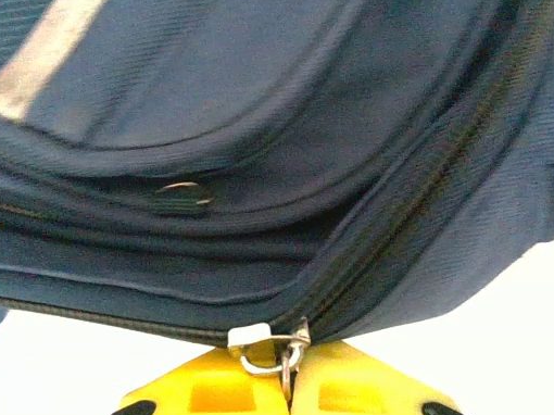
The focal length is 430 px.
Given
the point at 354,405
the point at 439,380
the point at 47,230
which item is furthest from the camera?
the point at 439,380

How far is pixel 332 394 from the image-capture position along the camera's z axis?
0.237 feet

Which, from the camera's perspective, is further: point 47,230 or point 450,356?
point 450,356

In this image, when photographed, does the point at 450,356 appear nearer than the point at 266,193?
No

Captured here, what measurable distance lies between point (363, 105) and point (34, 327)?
0.167 meters

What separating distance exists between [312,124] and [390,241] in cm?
3.1

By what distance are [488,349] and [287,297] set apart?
12.0 cm

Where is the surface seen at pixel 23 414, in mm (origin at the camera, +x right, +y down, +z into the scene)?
(-106, 87, 178)

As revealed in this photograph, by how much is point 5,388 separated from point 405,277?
0.588 feet

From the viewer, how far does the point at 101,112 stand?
0.282ft

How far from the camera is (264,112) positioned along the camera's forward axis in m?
0.089

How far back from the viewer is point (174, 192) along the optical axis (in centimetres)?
9.5

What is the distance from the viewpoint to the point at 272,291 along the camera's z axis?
0.089 m

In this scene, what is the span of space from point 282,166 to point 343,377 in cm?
4.6

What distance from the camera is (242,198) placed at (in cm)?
9.7

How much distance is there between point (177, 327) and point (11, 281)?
0.039 meters

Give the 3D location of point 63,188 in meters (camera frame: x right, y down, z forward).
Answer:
(-0.045, -0.004, 0.090)

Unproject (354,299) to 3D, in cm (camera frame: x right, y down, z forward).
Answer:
(1.6, 1.9, 8.9)

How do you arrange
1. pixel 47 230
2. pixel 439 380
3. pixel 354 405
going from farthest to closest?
pixel 439 380 > pixel 47 230 > pixel 354 405

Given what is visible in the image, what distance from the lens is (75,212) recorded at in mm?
91

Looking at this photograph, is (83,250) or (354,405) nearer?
(354,405)

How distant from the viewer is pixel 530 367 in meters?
0.164

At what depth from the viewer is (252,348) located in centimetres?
7.8
